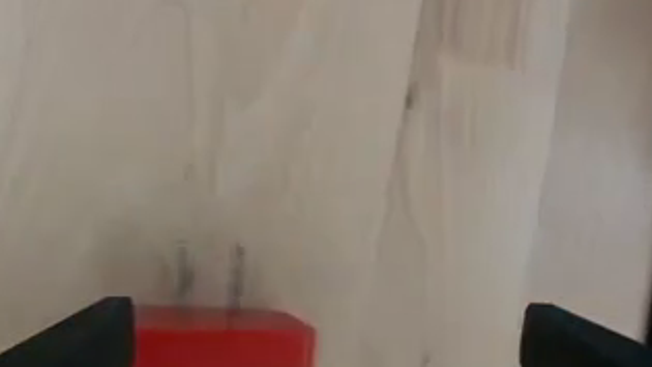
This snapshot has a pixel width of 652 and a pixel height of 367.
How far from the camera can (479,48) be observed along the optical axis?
191 mm

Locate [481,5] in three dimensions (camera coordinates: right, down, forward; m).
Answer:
(0.042, -0.049, 0.191)

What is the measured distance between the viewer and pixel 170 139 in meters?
0.16

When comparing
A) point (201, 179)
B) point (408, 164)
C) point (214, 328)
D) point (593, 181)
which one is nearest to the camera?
point (214, 328)

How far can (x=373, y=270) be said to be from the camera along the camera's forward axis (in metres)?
0.18

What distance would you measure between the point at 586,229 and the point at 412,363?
67mm

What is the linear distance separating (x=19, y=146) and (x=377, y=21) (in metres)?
0.10

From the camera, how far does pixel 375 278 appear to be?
17.8 centimetres

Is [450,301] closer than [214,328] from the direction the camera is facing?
No

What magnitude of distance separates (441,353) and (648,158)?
90 millimetres

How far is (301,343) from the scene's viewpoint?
0.14m

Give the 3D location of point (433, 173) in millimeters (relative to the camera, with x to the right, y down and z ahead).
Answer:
(29, -3, 185)

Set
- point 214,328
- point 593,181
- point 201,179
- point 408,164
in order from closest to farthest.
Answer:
point 214,328, point 201,179, point 408,164, point 593,181

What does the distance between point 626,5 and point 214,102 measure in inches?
5.11

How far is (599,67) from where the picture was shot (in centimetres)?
20.6

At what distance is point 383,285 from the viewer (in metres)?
0.18

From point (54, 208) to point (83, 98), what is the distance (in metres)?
0.03

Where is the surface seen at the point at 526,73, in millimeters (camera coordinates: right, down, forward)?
(56, -31, 197)

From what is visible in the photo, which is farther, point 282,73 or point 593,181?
point 593,181

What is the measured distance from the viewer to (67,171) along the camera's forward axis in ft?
0.49

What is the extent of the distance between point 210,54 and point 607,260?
13.2 cm

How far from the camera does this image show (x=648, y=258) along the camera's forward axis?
21.3 cm

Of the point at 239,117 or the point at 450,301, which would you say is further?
the point at 450,301
